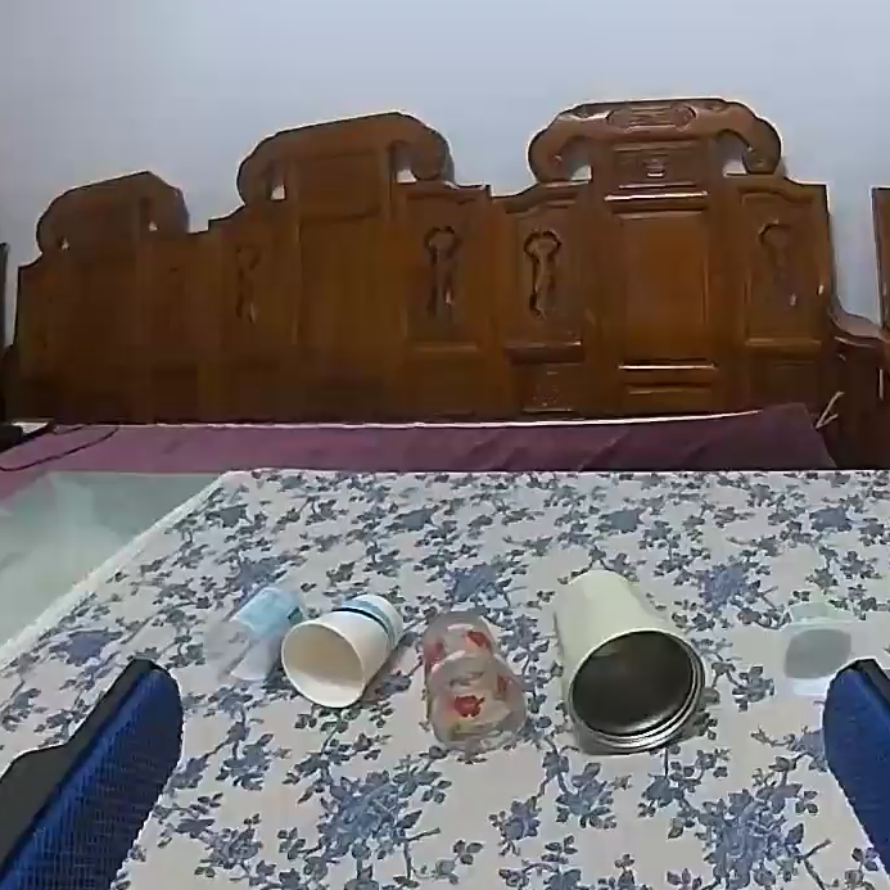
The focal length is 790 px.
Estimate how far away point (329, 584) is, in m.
0.75
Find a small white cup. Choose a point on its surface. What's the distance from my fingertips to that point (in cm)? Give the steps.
Where the fingertips would meet: at (507, 668), depth ≈ 12.9 cm
Small white cup: at (330, 659), depth ≈ 55.8 cm
Forward = object depth − fingertip depth = 55.8 − 12.9 = 42.9 cm
Right of the fingertips ≈ -12.6 cm
Down from the fingertips ≈ 11.7 cm
Total distance = √(forward² + right² + down²) = √(42.9² + (-12.6)² + 11.7²) = 46.2 cm
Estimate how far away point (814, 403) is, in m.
1.50
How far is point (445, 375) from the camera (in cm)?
169.4
